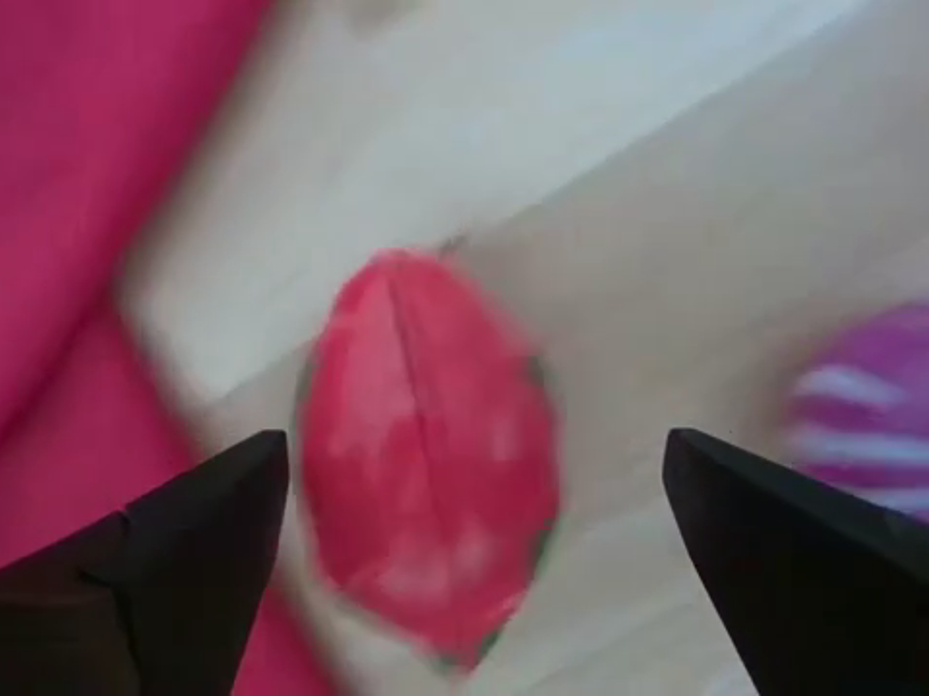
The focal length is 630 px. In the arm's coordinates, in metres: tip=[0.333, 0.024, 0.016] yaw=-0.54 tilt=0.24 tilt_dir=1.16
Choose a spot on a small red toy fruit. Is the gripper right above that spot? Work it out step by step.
Small red toy fruit: pixel (424, 455)
Where the gripper would land: (482, 463)
Gap right in the image ≈ -0.009 m
Gap up in the image ≈ 0.004 m
Image right, in the arm's axes = (cos(yaw), sin(yaw)) = (cos(-0.54), sin(-0.54)) = (0.858, -0.514)
Image up, in the arm's axes = (-sin(yaw), cos(yaw)) = (0.514, 0.858)
Move = gap right × image right + gap up × image up = -0.009 × (0.858, -0.514) + 0.004 × (0.514, 0.858) = (-0.006, 0.008) m
New position = tip + move = (0.333, 0.024) + (-0.006, 0.008) = (0.327, 0.032) m
Length of the move = √((-0.006)² + 0.008²) = 0.010 m
Lined up (within 0.02 m)? 0.010 < 0.02, so yes
